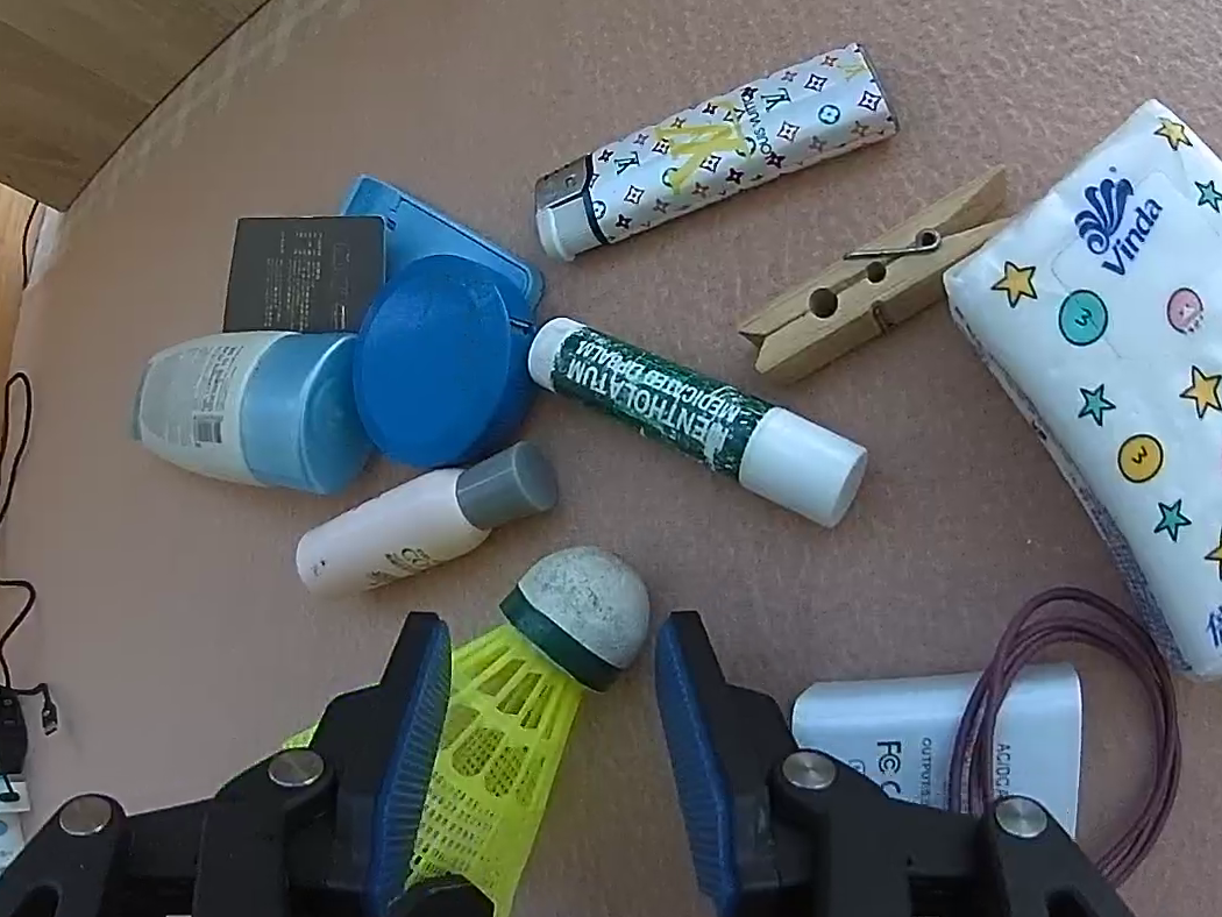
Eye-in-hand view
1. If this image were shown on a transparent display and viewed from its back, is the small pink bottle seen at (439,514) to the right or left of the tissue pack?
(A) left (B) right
B
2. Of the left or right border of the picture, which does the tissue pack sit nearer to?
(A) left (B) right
B
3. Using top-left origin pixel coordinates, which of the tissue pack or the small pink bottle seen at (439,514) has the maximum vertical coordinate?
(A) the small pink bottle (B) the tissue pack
A
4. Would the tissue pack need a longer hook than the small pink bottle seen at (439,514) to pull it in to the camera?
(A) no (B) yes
A
